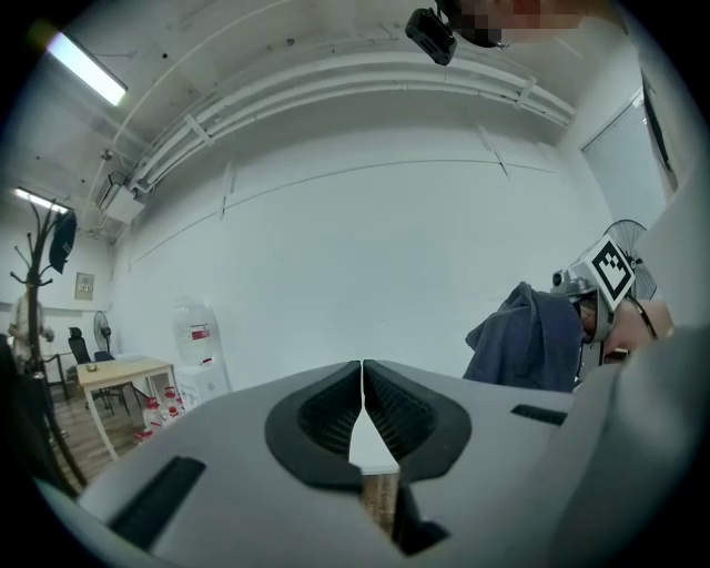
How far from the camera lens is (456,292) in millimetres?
931

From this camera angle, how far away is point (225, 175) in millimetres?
1238

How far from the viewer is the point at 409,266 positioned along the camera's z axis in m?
0.98

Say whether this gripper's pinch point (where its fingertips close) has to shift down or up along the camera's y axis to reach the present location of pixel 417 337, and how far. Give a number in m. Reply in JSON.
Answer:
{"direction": "down", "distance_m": 0.280}

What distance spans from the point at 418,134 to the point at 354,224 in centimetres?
106.1

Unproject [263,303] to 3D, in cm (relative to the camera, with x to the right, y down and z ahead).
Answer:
(-63.7, 15.1, 105.0)

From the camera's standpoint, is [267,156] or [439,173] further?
[267,156]

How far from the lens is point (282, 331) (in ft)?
3.32

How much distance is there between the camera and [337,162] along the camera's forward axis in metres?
1.14

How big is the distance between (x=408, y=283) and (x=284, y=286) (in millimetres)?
787

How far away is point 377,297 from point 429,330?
0.37 metres

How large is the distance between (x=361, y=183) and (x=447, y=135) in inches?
38.92

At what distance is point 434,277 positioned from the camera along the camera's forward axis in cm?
95.5

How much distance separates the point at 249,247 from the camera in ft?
3.67

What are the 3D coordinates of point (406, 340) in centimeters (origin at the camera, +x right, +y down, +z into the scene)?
(29.2, 34.6, 93.1)

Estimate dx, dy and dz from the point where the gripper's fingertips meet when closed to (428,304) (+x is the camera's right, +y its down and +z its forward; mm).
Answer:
(417, 84, 830)

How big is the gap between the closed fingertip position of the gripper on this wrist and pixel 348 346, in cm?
91.9

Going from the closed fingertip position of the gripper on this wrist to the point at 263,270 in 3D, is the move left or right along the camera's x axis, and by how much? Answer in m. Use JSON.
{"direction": "left", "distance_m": 0.661}

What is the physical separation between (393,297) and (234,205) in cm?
149.5

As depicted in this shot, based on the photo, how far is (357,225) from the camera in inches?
41.26

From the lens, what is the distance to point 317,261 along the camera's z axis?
1044 mm

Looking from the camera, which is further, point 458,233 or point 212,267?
point 212,267

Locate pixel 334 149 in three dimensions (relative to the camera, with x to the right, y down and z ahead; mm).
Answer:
(-186, -1098, 1170)

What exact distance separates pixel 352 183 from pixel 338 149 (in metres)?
0.41

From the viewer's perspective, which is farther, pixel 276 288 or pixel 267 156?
pixel 267 156
